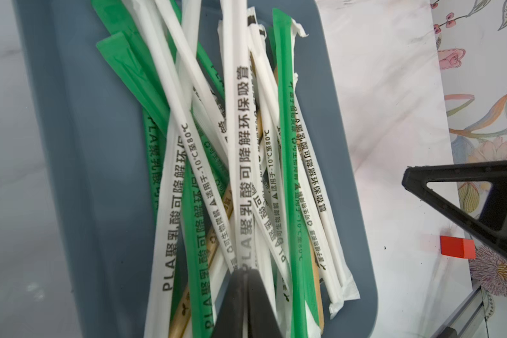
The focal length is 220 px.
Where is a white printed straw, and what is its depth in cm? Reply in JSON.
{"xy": [241, 139], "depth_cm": 12.7}
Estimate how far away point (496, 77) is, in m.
0.463
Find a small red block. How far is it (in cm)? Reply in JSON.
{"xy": [457, 247], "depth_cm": 35.6}
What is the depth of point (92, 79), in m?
0.121
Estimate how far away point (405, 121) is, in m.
0.349
